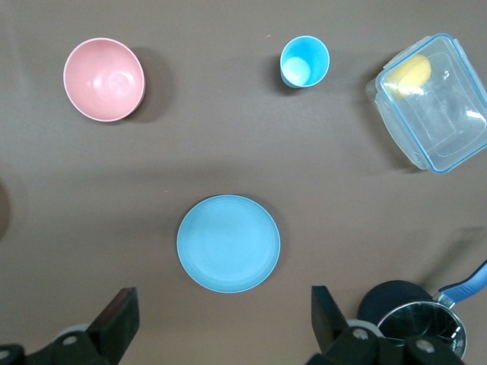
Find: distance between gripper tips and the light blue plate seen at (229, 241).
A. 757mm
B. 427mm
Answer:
B
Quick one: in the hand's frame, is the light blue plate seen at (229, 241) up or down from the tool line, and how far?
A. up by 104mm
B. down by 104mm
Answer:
B
